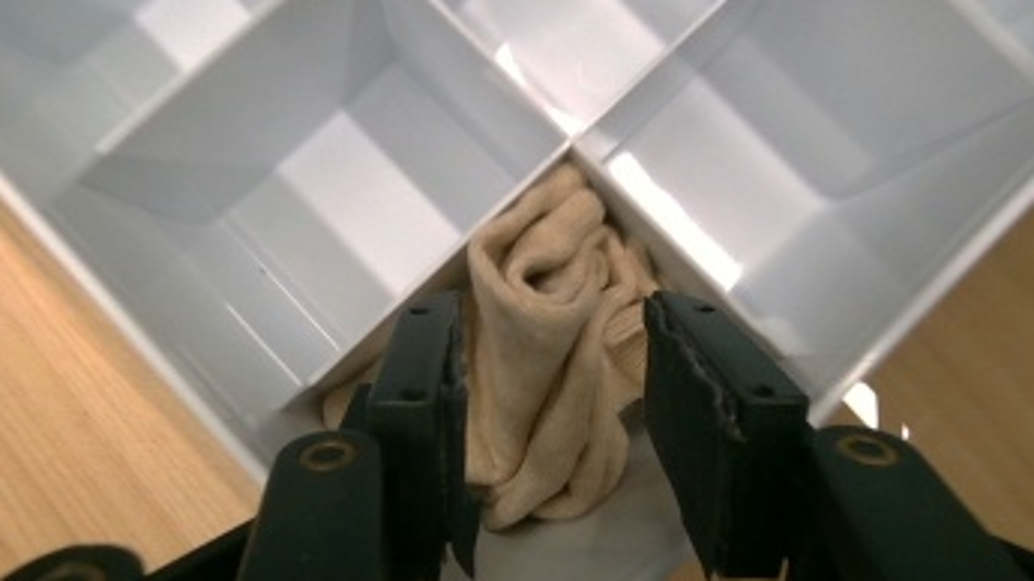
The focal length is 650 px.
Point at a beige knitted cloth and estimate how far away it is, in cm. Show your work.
Pixel: (558, 277)
Edges: (560, 166), (560, 516)
Apparent size = 516 - 166 = 350 px
True size: about 7.2 cm
Distance from the camera = focal length * true size / apparent size = 650 * 7.2 / 350 = 13.4 cm
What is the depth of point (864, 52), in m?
0.159
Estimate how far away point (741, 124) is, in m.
0.185
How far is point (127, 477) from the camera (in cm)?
17.7
